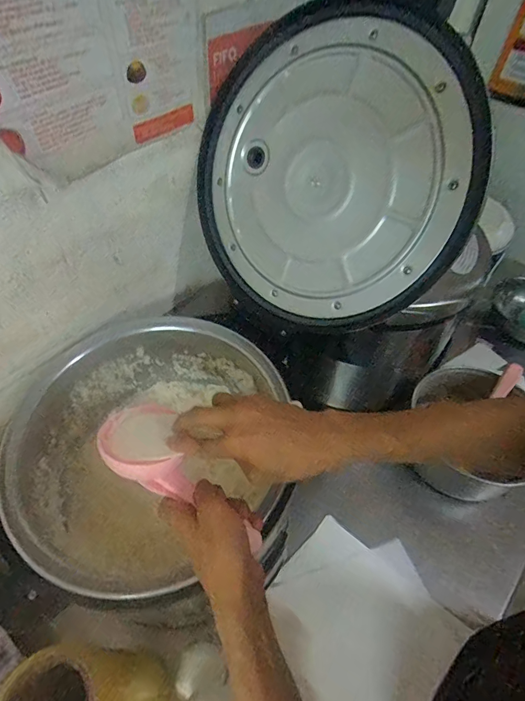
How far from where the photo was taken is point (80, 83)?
1.254 ft

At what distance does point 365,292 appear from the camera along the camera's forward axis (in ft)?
1.634

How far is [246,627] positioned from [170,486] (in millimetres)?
148

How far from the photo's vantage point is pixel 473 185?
346 mm

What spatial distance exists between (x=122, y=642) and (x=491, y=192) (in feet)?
2.331

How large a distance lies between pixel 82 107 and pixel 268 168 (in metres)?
0.225

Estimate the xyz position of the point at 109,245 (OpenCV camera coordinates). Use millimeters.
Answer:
(-212, -145, 524)

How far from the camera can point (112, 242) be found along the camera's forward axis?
526mm

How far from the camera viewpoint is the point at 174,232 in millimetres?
594

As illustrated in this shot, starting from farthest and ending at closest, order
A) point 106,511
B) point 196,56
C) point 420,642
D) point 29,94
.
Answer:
1. point 420,642
2. point 106,511
3. point 196,56
4. point 29,94

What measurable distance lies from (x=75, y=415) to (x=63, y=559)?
0.226 m

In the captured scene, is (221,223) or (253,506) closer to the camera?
(253,506)

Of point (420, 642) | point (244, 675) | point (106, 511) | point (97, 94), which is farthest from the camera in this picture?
point (420, 642)

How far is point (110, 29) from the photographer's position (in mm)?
372

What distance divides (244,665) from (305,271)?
412 mm

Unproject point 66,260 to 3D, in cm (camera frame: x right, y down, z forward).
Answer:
(-25.2, -11.7, 48.7)

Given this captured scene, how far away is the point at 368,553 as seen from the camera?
699 millimetres

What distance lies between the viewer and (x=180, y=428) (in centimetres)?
39.6

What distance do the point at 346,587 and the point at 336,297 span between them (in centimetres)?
49.3

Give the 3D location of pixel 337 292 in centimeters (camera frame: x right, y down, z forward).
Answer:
(9.9, -7.8, 51.8)

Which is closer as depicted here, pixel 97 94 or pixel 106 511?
pixel 97 94

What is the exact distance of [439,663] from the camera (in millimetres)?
605

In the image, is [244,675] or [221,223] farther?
[221,223]
